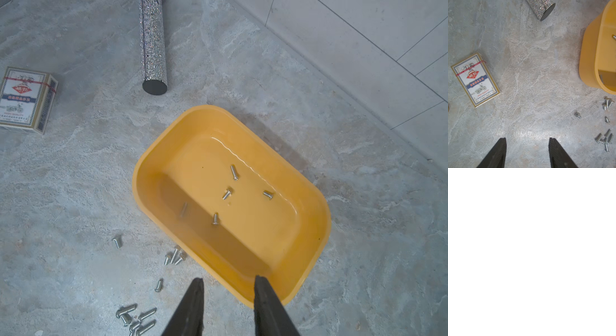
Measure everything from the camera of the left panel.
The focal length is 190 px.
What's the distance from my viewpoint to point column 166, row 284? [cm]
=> Its depth is about 26.5 centimetres.
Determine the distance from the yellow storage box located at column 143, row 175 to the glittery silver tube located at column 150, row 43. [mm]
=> roughly 208 millimetres
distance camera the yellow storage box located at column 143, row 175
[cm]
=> Depth: 25.4 centimetres.
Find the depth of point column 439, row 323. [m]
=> It's 0.279 metres away.
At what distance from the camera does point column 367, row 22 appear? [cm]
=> The depth is 30.2 centimetres.
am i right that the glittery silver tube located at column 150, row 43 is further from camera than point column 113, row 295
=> Yes
